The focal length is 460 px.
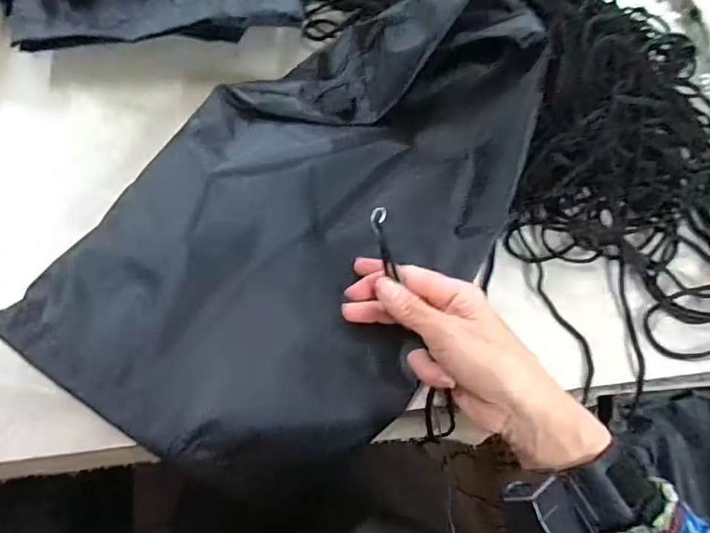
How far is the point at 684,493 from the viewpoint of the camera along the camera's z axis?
3.049ft

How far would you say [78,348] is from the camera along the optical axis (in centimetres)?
28.8

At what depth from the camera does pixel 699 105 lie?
47.7cm

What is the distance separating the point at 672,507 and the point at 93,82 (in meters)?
0.533

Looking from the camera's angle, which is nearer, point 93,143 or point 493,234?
point 493,234

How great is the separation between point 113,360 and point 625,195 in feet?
1.376

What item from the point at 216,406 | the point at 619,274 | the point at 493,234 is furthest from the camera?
the point at 619,274

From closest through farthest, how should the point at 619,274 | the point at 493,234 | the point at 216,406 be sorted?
the point at 216,406
the point at 493,234
the point at 619,274

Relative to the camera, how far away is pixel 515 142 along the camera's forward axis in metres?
0.359

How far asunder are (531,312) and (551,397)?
0.114 meters

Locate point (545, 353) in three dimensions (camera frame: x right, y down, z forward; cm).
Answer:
(14.1, 6.8, 37.4)

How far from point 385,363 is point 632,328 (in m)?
0.191

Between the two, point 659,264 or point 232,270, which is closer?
point 232,270

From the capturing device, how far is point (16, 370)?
0.308 m

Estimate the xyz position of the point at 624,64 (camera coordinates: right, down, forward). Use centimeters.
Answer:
(21.4, -16.2, 42.5)

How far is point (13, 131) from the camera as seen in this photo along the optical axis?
1.275 ft

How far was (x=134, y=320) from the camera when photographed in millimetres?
308

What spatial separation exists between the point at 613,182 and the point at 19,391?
1.608 ft

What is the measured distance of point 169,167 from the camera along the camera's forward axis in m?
0.353

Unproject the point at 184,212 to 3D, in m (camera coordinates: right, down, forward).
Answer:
(-0.130, -0.040, 0.338)

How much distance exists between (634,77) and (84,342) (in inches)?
18.86

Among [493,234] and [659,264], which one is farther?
[659,264]

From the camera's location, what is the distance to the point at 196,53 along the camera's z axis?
0.444 metres
